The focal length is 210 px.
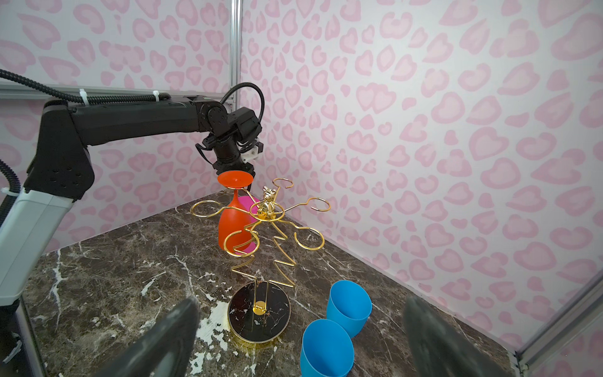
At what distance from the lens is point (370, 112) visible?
0.655m

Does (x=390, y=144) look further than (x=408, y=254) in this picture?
No

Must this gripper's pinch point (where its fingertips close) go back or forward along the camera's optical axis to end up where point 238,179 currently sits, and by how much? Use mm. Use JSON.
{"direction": "forward", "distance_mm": 367}

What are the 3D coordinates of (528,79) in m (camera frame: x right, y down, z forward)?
(0.495, -0.222, 0.454)

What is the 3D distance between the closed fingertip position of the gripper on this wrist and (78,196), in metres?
0.428

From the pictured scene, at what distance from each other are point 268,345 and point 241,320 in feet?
0.262

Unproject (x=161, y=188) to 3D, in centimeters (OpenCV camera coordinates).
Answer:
(-55.2, -0.3, 84.7)

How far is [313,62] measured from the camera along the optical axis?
71.6 cm

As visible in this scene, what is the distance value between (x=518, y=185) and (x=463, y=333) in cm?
39.5

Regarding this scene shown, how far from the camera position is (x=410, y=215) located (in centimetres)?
66.2

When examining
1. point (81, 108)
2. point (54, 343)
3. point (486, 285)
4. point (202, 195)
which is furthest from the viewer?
point (202, 195)

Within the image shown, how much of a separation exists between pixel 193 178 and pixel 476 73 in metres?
1.019

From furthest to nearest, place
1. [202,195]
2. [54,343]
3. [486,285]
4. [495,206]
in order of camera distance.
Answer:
[202,195] → [486,285] → [495,206] → [54,343]

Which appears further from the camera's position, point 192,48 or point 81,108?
point 192,48

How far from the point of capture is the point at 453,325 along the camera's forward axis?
1.968 ft

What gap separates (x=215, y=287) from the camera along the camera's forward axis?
0.579m

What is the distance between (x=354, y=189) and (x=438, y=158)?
26.3 centimetres

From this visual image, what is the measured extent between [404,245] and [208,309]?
1.992 feet

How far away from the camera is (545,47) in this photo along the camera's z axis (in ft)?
1.414

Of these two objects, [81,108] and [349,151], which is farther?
[349,151]

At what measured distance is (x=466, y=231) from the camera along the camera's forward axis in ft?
1.925

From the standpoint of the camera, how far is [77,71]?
21.96 inches

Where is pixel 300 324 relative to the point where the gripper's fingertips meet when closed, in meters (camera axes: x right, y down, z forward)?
(0.002, 0.266, 0.437)

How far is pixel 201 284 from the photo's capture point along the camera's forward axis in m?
0.577

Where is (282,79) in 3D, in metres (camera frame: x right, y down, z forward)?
(-0.064, -0.391, 0.801)

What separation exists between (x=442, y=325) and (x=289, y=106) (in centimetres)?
82.0

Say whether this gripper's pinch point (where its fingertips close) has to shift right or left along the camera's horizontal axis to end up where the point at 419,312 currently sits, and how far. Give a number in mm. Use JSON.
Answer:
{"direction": "right", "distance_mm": 47}
